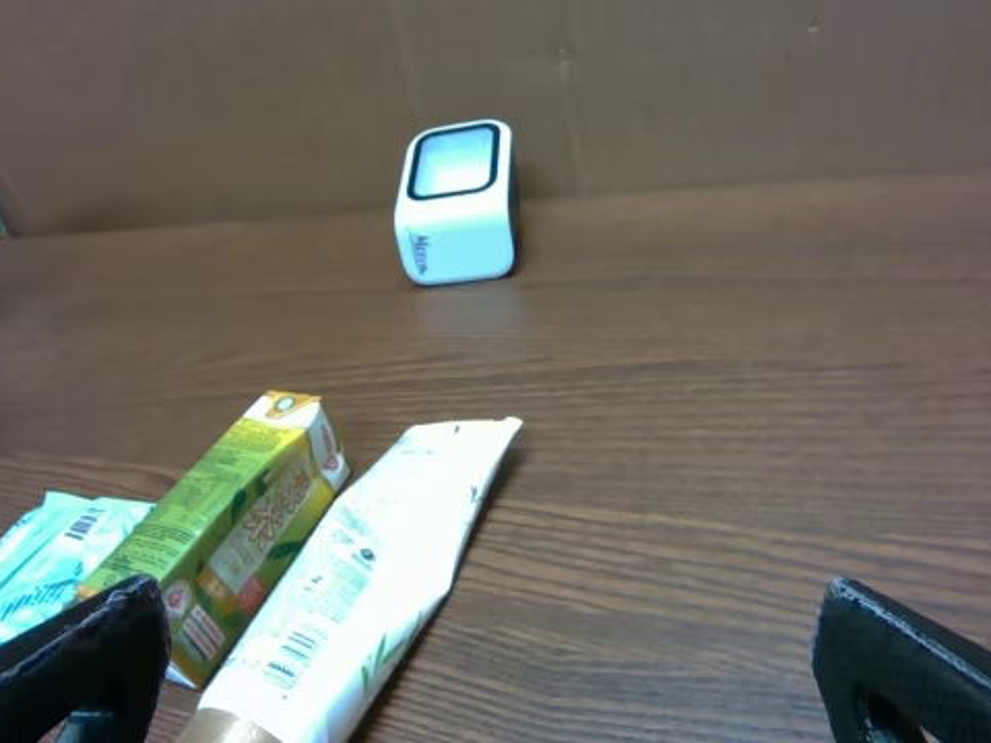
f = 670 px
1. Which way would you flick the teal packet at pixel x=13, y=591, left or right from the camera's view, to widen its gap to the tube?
left
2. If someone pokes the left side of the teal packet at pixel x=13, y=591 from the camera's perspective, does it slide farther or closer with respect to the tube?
closer
